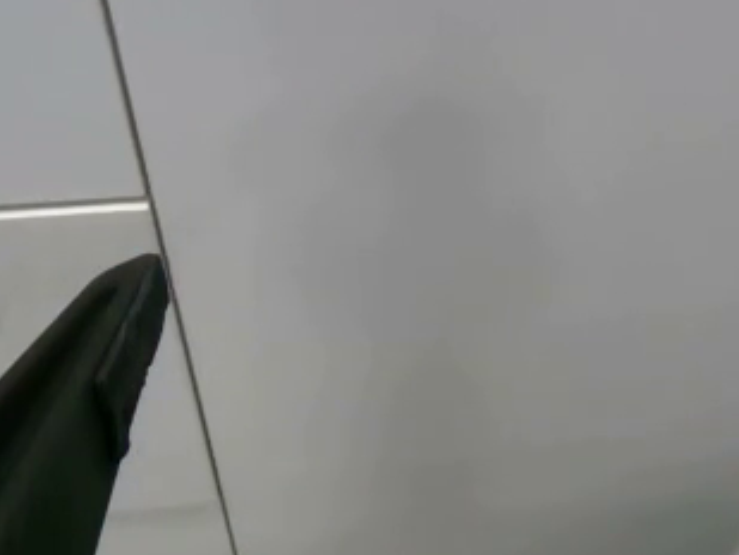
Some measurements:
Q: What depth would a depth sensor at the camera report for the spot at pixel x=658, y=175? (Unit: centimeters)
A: 35.7 centimeters.
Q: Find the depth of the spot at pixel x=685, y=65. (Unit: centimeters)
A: 32.4 centimeters.
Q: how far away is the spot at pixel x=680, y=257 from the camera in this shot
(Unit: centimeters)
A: 38.9 centimeters.
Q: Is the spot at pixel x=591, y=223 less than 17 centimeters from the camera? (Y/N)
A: N.
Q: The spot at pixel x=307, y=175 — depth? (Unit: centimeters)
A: 33.9 centimeters.
